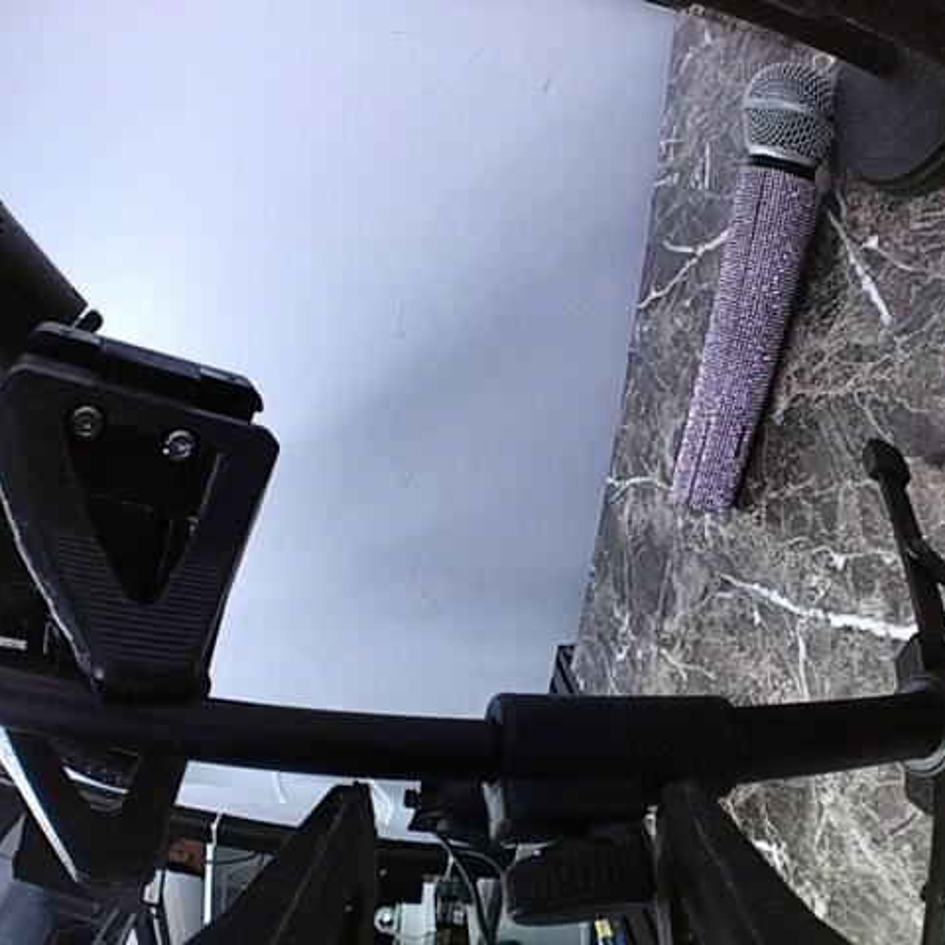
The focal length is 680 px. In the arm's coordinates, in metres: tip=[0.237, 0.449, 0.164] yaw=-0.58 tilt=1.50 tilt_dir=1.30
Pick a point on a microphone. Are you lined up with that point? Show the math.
Microphone: pixel (788, 109)
Going straight down, the gripper lands at: (515, 816)
Gap right in the image ≈ 0.069 m
Gap up in the image ≈ 0.277 m
Image right, in the arm's axes = (cos(yaw), sin(yaw)) = (cos(-0.58), sin(-0.58)) = (0.836, -0.548)
Image up, in the arm's axes = (-sin(yaw), cos(yaw)) = (0.548, 0.836)
Move = gap right * image right + gap up * image up = 0.069 * (0.836, -0.548) + 0.277 * (0.548, 0.836) = (0.209, 0.194) m
New position = tip + move = (0.237, 0.449) + (0.209, 0.194) = (0.446, 0.643) m
Distance to move = sqrt(0.209^2 + 0.194^2) = 0.285 m
Lined up (within 0.02 m)? 0.285 >= 0.02, so no
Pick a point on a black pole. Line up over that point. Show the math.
Black pole: pixel (940, 30)
Going straight down, the gripper lands at: (515, 816)
Gap right in the image ≈ 0.119 m
Gap up in the image ≈ 0.116 m
Image right, in the arm's axes = (cos(yaw), sin(yaw)) = (cos(-0.58), sin(-0.58)) = (0.836, -0.548)
Image up, in the arm's axes = (-sin(yaw), cos(yaw)) = (0.548, 0.836)
Move = gap right * image right + gap up * image up = 0.119 * (0.836, -0.548) + 0.116 * (0.548, 0.836) = (0.163, 0.032) m
New position = tip + move = (0.237, 0.449) + (0.163, 0.032) = (0.400, 0.481) m
Distance to move = sqrt(0.163^2 + 0.032^2) = 0.166 m
Lined up before the move (within 0.02 m)? 0.166 >= 0.02, so no
